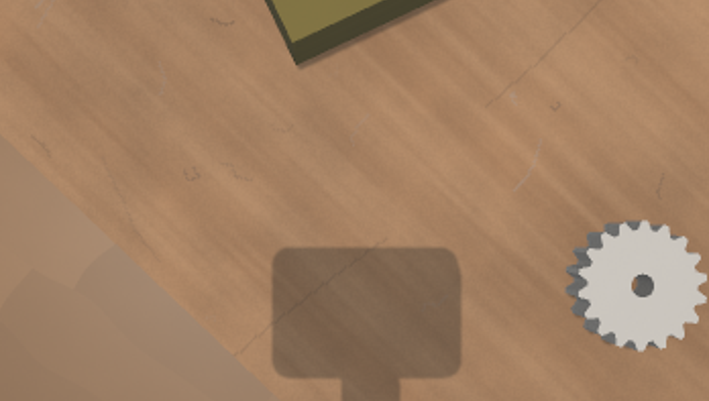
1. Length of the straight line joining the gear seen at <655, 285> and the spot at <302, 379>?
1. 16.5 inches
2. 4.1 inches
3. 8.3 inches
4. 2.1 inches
2.
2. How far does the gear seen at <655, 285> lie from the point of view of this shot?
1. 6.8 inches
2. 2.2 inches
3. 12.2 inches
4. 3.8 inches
3.
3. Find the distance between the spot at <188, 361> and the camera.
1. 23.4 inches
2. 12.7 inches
2.
